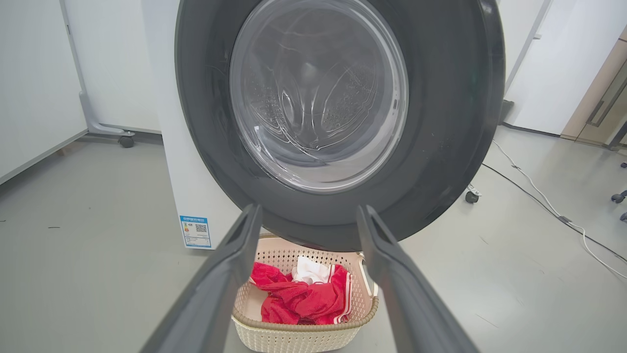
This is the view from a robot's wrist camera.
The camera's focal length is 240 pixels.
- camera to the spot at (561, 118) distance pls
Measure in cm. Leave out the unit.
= 257.8
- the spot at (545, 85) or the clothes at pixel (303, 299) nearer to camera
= clothes at pixel (303, 299)
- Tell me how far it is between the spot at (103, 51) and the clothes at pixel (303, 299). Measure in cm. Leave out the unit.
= 114.5
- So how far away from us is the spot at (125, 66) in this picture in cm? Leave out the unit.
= 89.6
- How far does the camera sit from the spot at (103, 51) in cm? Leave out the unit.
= 86.3
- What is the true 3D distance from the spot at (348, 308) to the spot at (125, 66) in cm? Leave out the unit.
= 115.1
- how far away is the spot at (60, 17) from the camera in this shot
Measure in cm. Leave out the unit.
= 77.5
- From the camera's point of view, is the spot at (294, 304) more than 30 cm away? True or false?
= true
